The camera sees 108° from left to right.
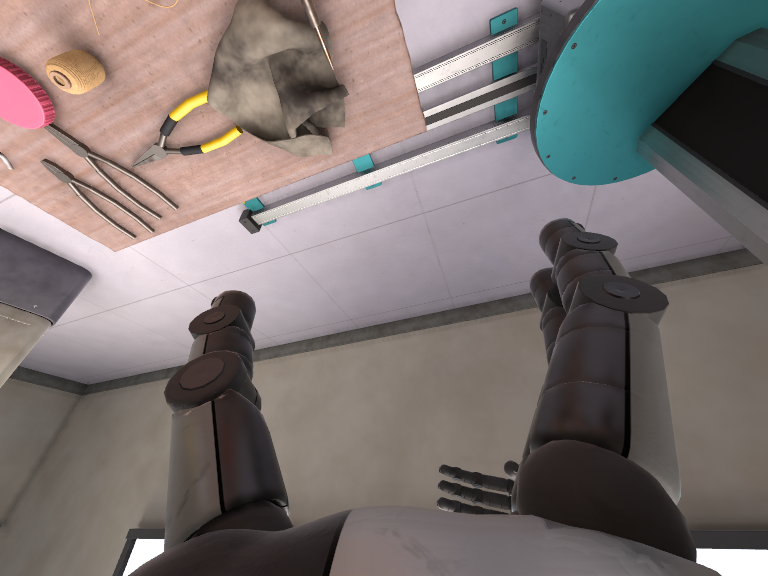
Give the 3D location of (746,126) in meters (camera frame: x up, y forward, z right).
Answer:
(0.262, 0.454, 0.589)

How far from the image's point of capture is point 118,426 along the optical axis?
204.4 cm

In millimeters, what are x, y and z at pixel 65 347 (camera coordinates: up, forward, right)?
(-404, 1897, -2160)

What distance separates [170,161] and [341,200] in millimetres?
685

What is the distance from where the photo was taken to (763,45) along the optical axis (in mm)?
454

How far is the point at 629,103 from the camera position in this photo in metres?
0.562

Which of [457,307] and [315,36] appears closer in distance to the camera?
[315,36]

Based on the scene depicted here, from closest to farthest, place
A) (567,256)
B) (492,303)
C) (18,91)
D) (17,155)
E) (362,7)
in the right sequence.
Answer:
1. (567,256)
2. (362,7)
3. (18,91)
4. (17,155)
5. (492,303)

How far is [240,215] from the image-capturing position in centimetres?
106.3

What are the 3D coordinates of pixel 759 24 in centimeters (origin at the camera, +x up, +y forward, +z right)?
(44.4, 47.1, 63.2)

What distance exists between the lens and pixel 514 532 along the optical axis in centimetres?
3.1

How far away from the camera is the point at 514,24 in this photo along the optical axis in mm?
642

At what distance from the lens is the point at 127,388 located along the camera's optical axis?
7.408 feet

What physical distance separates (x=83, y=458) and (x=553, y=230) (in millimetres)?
3142

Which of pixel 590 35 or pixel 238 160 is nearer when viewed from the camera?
pixel 238 160

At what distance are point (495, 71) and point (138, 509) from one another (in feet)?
8.638

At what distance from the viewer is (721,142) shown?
1.578 feet

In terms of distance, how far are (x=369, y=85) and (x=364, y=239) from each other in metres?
0.873

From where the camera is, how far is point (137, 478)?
172.3 centimetres

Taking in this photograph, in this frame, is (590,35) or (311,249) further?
(311,249)

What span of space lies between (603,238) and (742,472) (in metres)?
1.480

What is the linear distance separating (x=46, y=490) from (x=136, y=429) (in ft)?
2.380

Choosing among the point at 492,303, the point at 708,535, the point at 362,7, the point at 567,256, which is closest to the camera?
the point at 567,256
